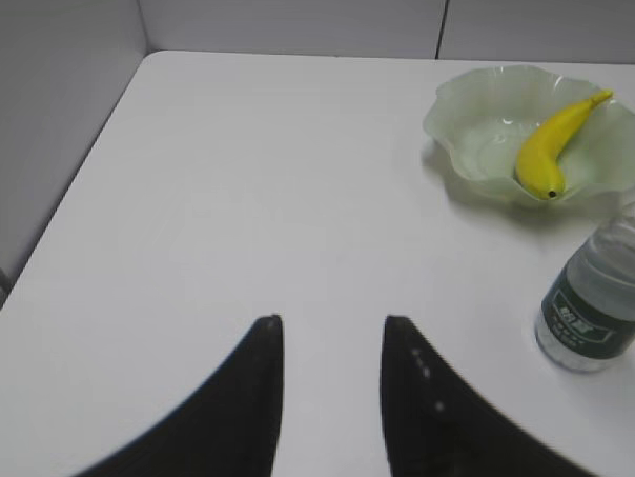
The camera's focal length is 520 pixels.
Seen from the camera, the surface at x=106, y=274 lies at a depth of 44.4 cm.
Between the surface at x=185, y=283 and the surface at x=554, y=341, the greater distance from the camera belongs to the surface at x=185, y=283.
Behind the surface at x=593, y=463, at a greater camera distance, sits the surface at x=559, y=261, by 11.2 cm.
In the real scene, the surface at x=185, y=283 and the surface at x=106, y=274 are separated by 6.9 cm, point to point.
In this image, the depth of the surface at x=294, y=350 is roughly 39.7 cm.
